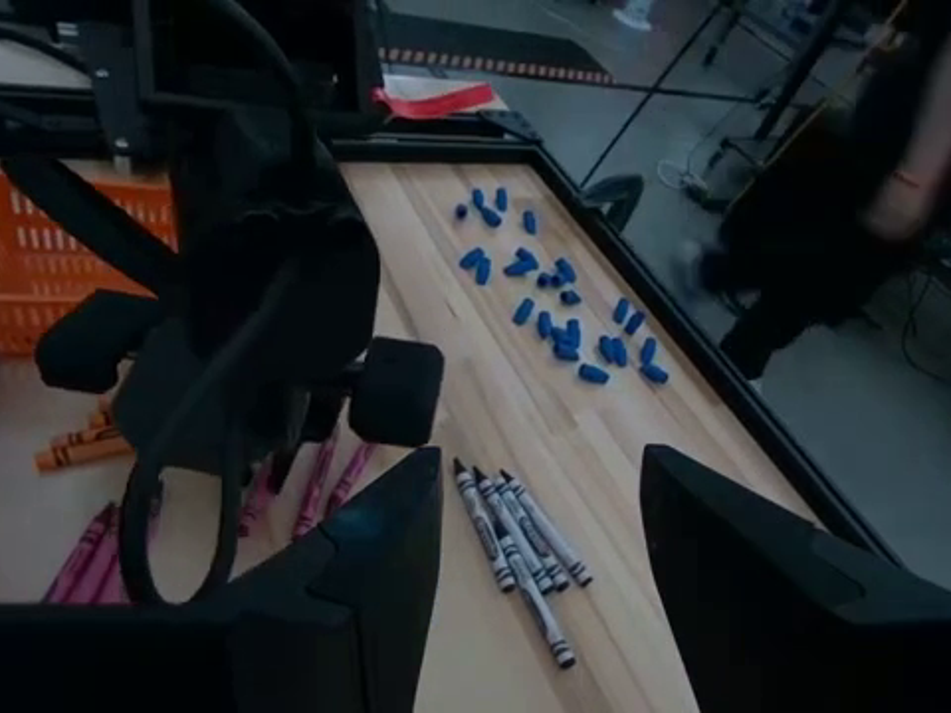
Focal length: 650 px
### In image coordinates where x increases rightward, what sign, positive or negative, does the horizontal displacement from the grey crayon at (575, 565) to the magenta crayon at (90, 541) have?
negative

### Looking at this photo, which side of the grey crayon at (575, 565) holds the magenta crayon at (90, 541), left or right?
left

